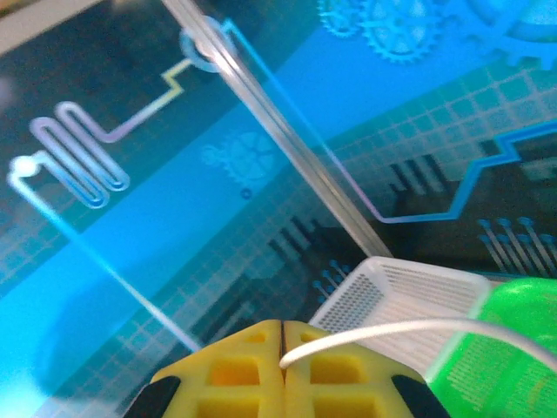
the surface at column 485, row 126 distance from viewpoint - 51.0 centimetres
lens-to-surface at column 481, row 345 distance - 51.2 centimetres
the surface at column 141, row 66 depth estimate - 73.4 centimetres
camera-to-surface at column 395, row 300 distance - 81.4 centimetres
